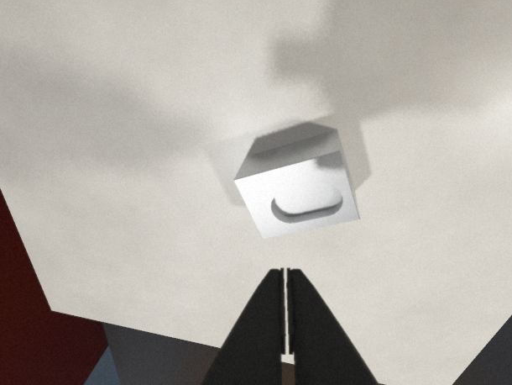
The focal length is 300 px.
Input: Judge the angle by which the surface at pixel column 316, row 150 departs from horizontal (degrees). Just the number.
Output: 90
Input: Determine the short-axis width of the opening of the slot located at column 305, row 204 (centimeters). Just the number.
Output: 2.3
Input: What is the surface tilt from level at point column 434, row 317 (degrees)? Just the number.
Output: 0
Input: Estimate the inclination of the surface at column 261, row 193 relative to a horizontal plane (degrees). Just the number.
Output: 0
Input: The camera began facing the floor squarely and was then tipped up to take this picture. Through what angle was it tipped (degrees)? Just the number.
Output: 34
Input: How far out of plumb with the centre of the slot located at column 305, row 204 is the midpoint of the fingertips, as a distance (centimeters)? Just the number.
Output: 0.6
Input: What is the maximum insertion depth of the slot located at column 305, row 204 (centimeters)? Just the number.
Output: 0.7
